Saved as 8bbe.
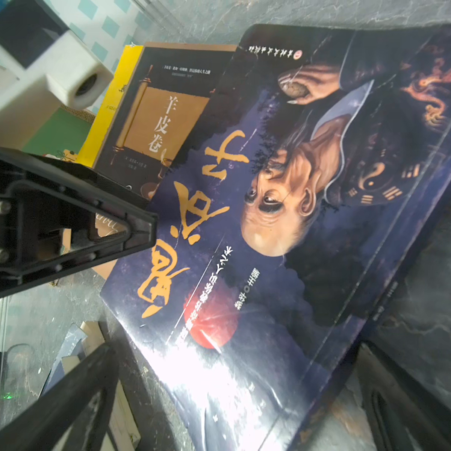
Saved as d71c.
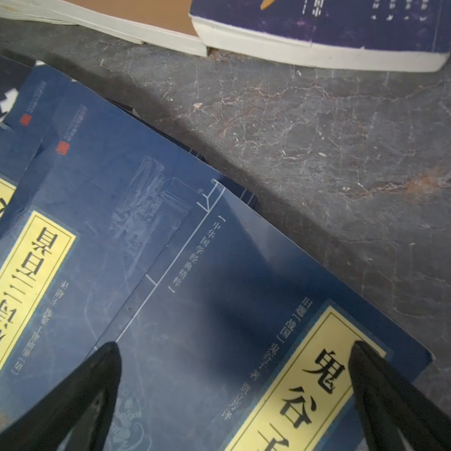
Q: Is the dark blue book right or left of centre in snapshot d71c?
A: Left
